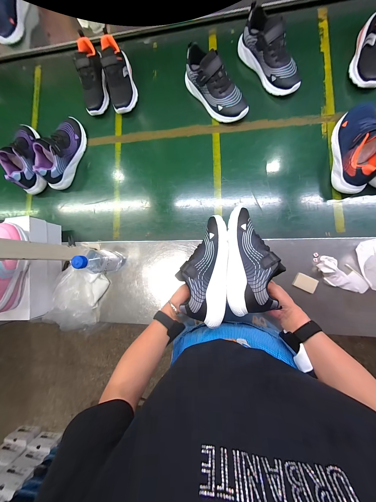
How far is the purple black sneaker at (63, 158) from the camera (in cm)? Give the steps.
Opposite edges: (68, 117), (68, 188)
True size across the view ≈ 24.7 cm
Size in the image = 188 − 117 = 71 px
Focal length ≈ 170 px
Distance from the camera = focal length × true size / size in the image = 170 × 24.7 / 71 = 59.1 cm
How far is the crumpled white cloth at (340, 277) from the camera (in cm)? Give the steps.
Opposite edges: (313, 258), (366, 291)
True size across the view ≈ 17.1 cm
Size in the image = √((366 − 313)² + (291 − 258)²) = 62 px
Distance from the camera = focal length × true size / size in the image = 170 × 17.1 / 62 = 46.9 cm
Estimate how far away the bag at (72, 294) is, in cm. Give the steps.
Opposite edges: (86, 268), (67, 330)
True size across the view ≈ 20.3 cm
Size in the image = √((86 − 67)² + (330 − 268)²) = 65 px
Distance from the camera = focal length × true size / size in the image = 170 × 20.3 / 65 = 53.1 cm
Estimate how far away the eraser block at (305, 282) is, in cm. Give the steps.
Opposite edges: (294, 278), (316, 288)
True size across the view ≈ 6.8 cm
Size in the image = √((316 − 294)² + (288 − 278)²) = 24 px
Distance from the camera = focal length × true size / size in the image = 170 × 6.8 / 24 = 48.2 cm
